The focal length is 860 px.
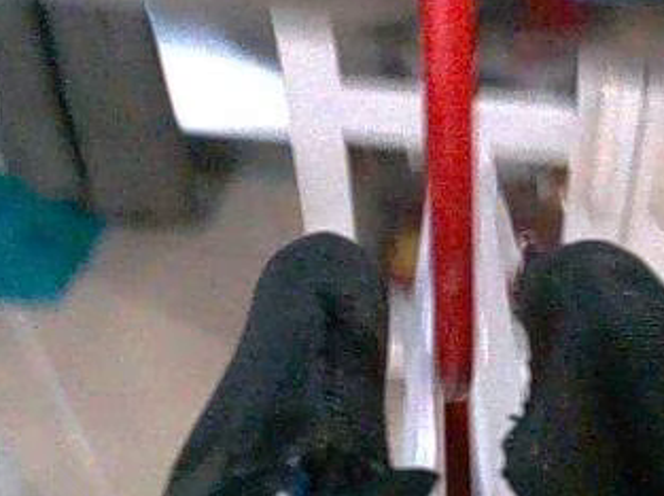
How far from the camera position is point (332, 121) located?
0.85 meters

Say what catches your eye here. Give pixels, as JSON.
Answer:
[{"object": "red hanger", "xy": [444, 37]}]

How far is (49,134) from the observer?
122.0 cm

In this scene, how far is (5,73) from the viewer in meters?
1.18

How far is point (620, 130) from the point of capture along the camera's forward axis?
75.4 centimetres

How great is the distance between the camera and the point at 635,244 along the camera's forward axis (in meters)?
0.83

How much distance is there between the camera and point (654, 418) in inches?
2.72

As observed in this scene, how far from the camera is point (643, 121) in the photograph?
743 mm
